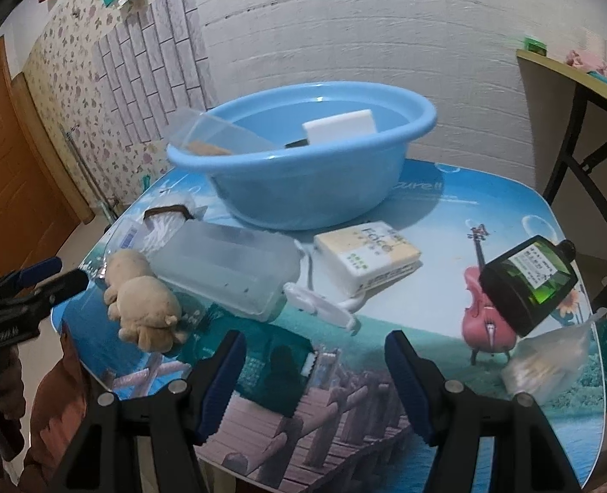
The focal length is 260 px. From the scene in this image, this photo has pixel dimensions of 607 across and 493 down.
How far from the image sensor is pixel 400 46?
498mm

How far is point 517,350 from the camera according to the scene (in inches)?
4.88

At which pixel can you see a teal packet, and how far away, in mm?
(276, 370), 143 mm

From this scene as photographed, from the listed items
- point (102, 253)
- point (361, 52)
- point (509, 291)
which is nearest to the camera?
point (509, 291)

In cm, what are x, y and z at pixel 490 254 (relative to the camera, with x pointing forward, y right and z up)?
(18.6, 16.2, -0.4)

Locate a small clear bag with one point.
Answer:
(546, 361)

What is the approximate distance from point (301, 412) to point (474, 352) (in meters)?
0.115

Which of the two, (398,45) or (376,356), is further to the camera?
(398,45)

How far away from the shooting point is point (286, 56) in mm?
608

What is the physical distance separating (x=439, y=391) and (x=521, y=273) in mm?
138

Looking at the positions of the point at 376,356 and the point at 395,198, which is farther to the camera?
the point at 395,198

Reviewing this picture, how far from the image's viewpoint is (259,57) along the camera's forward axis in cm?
62.7

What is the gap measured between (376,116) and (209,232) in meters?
0.230

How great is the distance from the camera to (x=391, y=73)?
1.855 feet

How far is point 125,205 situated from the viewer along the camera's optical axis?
4.642 feet

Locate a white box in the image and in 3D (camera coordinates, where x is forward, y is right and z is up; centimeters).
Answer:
(340, 128), at (15.3, 2.2, 7.5)

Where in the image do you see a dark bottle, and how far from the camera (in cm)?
[529, 284], 13.2 cm

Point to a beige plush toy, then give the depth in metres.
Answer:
(143, 301), 0.144 metres

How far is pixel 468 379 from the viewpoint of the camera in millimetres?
121

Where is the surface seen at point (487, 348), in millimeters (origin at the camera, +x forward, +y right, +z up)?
(132, 120, -65)

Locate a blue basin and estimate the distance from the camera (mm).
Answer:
(301,164), 142 mm

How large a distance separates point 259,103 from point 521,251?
342mm

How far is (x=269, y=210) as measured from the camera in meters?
0.206
